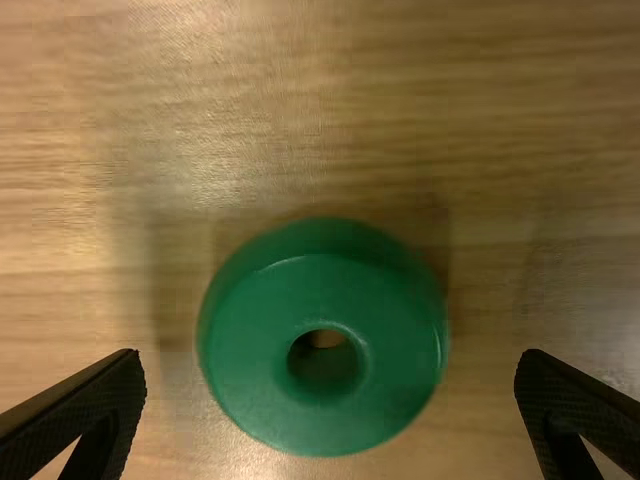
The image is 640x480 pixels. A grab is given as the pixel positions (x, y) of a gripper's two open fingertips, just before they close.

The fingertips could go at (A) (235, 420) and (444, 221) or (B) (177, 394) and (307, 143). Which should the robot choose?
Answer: A

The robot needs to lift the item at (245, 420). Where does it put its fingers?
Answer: [[160, 327], [477, 316]]

